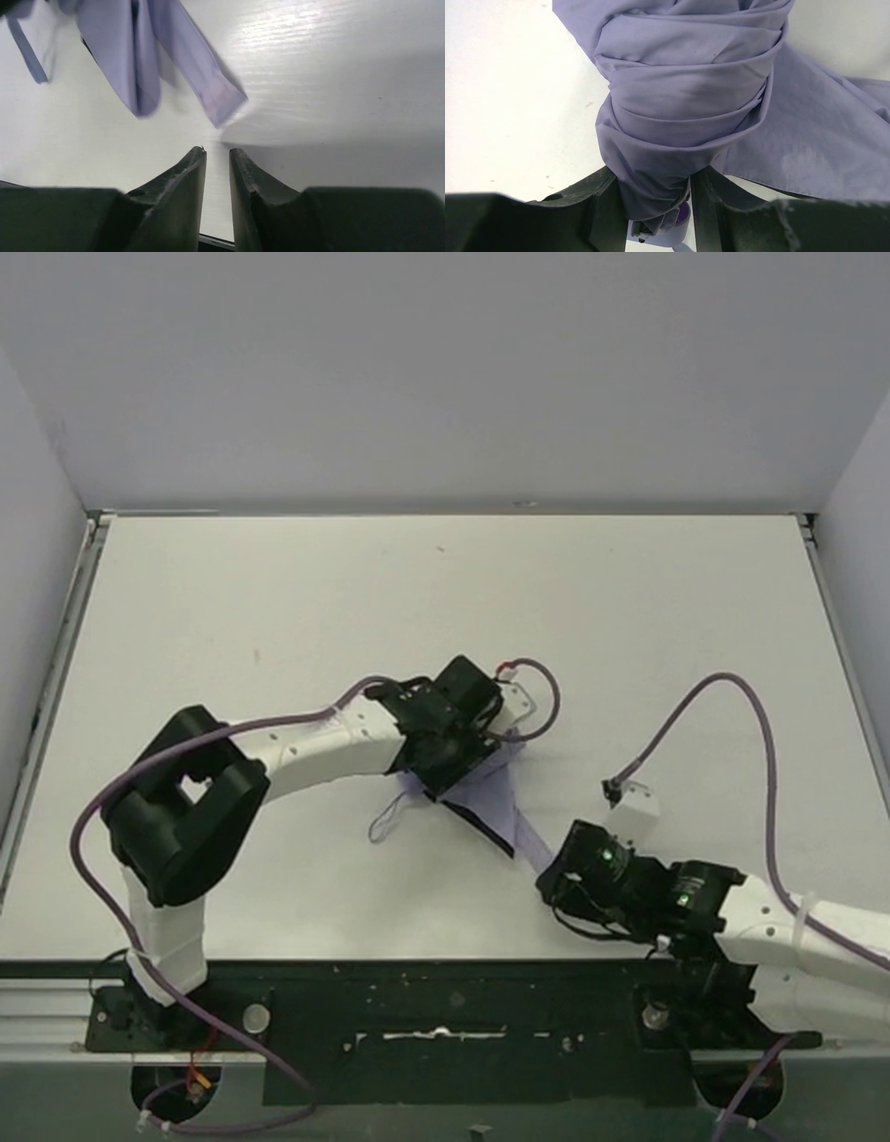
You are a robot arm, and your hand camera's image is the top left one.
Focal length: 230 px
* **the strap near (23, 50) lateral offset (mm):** left 218
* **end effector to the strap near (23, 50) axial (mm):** 142
